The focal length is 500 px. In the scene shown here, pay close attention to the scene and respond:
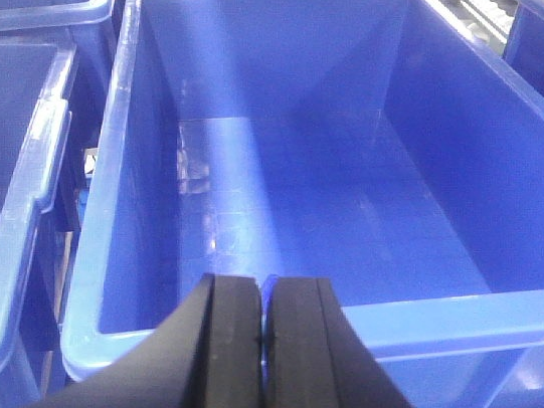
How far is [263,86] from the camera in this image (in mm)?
652

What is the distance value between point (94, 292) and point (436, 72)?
0.441 meters

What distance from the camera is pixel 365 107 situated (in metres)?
0.688

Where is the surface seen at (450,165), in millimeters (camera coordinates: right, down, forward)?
(187, -41, 527)

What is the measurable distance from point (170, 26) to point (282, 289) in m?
0.540

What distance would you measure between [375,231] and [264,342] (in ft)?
1.451

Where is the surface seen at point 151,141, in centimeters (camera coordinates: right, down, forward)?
(-12.0, -6.2, 48.7)

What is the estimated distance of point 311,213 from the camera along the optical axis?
0.544m

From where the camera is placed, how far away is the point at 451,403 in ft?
1.096

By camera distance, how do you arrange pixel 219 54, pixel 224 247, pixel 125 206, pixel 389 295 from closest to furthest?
pixel 125 206, pixel 389 295, pixel 224 247, pixel 219 54

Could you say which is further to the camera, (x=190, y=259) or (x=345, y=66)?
(x=345, y=66)

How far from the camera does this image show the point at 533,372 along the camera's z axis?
1.054 feet

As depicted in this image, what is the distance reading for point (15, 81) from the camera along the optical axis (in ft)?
1.580

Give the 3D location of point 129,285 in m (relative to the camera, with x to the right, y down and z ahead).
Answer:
(-0.093, 0.054, 0.323)

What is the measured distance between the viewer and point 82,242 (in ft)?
0.907

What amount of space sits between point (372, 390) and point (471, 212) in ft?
1.492

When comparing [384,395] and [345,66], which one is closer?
[384,395]

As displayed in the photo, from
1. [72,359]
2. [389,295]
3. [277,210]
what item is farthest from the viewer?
[277,210]

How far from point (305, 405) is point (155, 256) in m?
0.392

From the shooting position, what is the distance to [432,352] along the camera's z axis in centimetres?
25.0

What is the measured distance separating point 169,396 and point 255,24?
1.914 ft

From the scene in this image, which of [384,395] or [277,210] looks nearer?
[384,395]

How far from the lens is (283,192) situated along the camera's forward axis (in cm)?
56.7
